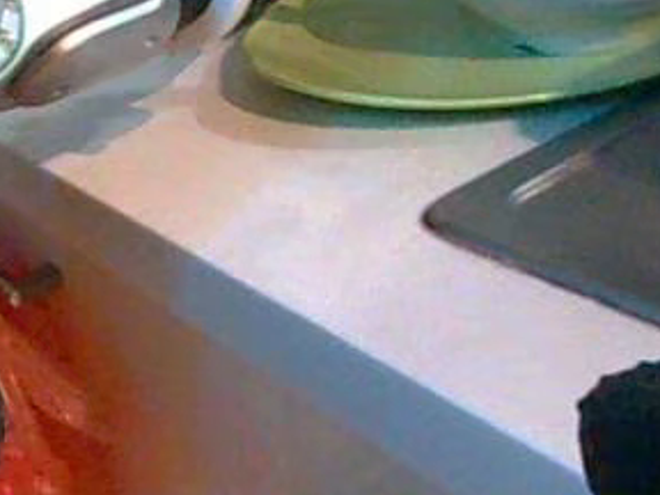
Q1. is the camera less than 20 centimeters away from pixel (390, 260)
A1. No.

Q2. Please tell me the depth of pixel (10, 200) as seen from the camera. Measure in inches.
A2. The camera is 17.5 inches from pixel (10, 200).

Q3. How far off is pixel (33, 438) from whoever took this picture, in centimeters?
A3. Roughly 45.0 centimeters.

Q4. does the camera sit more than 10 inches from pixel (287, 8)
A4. Yes.

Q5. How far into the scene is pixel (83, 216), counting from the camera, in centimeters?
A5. It's roughly 38.4 centimeters from the lens.

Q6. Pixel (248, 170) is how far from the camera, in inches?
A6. 14.9 inches from the camera.

